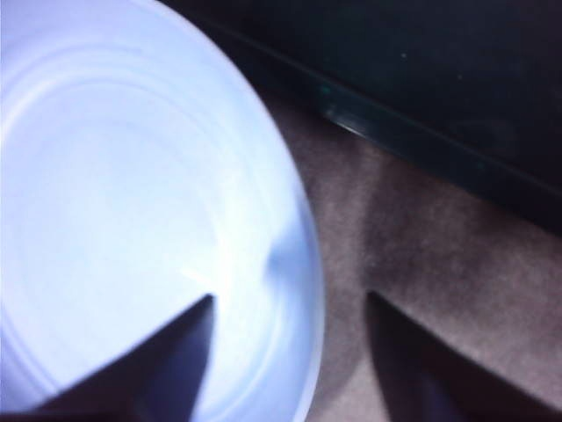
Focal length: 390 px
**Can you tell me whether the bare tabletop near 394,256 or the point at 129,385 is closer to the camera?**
The point at 129,385

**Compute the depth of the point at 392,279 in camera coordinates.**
Around 127 millimetres

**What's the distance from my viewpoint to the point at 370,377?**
Around 135 millimetres

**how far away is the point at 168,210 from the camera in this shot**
Around 152 millimetres

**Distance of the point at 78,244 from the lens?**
Around 169 millimetres

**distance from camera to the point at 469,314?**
Around 120 millimetres

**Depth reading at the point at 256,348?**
Around 147 millimetres

